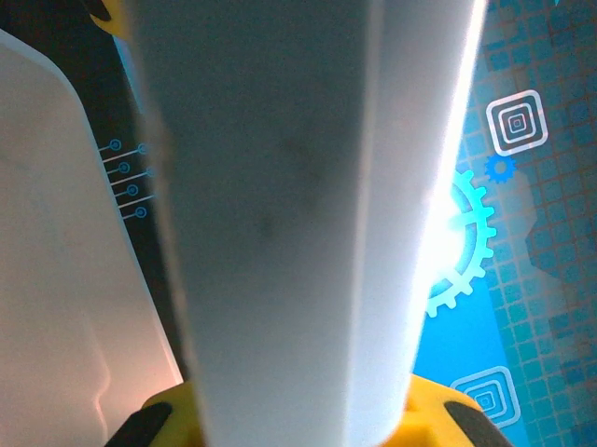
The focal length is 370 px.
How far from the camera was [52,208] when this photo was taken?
294 millimetres

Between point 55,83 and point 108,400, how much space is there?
10.33 inches

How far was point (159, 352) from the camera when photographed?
0.311 m

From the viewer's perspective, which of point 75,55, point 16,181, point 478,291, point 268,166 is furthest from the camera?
point 478,291

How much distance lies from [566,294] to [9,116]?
802 mm

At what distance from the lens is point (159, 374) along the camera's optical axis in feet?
1.024

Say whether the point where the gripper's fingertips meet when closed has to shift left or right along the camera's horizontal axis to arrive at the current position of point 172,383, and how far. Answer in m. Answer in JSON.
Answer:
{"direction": "left", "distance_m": 0.112}

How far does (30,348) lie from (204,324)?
0.337 metres

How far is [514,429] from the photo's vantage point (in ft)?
2.149

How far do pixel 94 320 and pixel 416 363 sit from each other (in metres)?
0.526

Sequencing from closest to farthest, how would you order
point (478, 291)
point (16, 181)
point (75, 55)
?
point (16, 181)
point (75, 55)
point (478, 291)

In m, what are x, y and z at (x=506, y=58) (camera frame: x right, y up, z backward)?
(0.332, 0.271, -0.579)

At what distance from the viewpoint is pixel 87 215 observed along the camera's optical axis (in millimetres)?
298

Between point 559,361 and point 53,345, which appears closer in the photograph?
point 53,345

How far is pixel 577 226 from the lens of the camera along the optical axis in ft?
2.025

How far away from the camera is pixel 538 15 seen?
572 mm

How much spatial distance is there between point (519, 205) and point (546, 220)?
0.182ft

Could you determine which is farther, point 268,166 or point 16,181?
point 16,181

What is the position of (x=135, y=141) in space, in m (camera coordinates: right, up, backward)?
(-0.254, 0.134, -0.563)

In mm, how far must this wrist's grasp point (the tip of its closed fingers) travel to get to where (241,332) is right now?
50

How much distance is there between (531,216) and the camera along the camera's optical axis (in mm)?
612

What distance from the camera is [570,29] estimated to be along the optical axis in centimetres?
57.6

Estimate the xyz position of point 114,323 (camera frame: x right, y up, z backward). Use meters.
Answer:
(-0.156, -0.081, -0.305)

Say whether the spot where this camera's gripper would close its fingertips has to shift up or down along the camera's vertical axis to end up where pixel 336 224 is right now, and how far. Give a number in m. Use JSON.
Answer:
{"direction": "up", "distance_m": 0.035}

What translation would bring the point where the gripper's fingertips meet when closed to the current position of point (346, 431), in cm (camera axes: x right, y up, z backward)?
(0.6, 0.3, 3.7)

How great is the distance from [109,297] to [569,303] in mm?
716

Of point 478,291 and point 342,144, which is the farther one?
point 478,291
